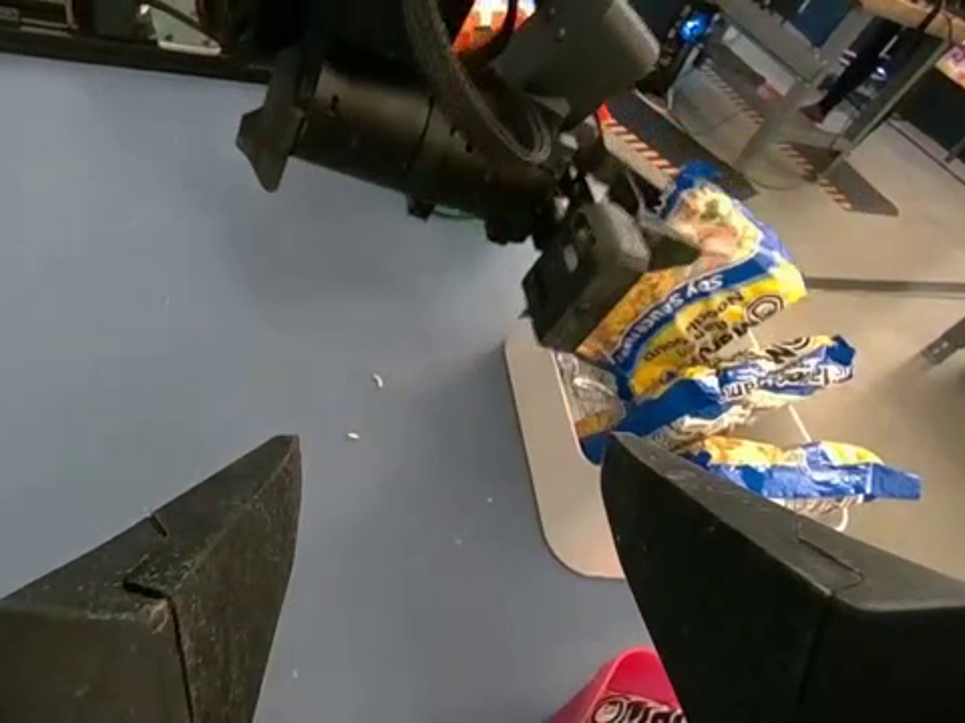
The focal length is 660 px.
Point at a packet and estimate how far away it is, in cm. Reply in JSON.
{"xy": [694, 304], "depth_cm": 28.8}
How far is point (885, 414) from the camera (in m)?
2.131
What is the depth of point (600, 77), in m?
0.267
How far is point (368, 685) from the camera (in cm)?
28.2
